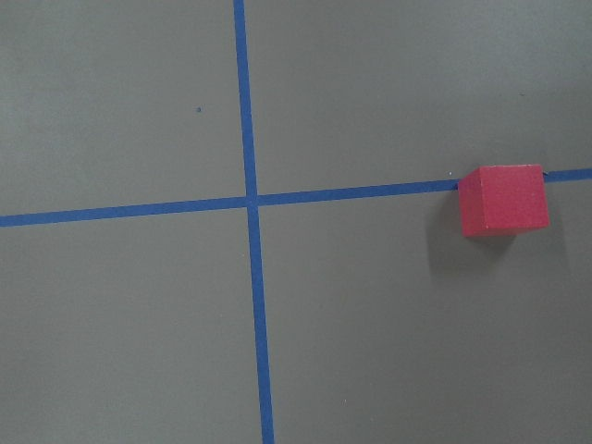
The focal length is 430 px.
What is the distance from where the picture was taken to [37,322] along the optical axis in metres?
0.378

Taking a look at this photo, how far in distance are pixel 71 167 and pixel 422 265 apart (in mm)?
333

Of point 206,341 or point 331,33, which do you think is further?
point 331,33

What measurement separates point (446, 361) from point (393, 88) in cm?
25.1

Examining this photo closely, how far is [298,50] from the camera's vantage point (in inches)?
16.18

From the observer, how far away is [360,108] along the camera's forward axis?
1.319 feet

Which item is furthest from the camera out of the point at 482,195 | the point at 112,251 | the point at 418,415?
the point at 112,251

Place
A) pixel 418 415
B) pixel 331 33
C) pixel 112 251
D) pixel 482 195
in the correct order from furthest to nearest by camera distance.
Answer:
pixel 331 33 > pixel 112 251 > pixel 418 415 > pixel 482 195

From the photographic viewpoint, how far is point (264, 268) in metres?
0.382

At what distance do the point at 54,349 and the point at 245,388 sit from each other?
0.563 feet

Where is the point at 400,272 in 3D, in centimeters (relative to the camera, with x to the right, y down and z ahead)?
(9.2, 4.3, 38.0)

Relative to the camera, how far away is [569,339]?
1.213ft

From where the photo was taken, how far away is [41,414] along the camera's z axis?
1.205 feet

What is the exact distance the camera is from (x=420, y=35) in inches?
16.20

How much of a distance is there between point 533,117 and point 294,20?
0.243 m

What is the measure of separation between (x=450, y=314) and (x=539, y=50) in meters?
0.266

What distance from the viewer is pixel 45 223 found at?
0.391 metres

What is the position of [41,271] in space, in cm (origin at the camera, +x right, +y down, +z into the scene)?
(-22.9, 4.3, 38.5)

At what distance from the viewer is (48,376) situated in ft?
1.219

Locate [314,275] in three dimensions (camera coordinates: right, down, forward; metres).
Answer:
(0.017, 0.046, 0.381)

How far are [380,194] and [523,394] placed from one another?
209 millimetres

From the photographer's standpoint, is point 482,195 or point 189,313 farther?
point 189,313
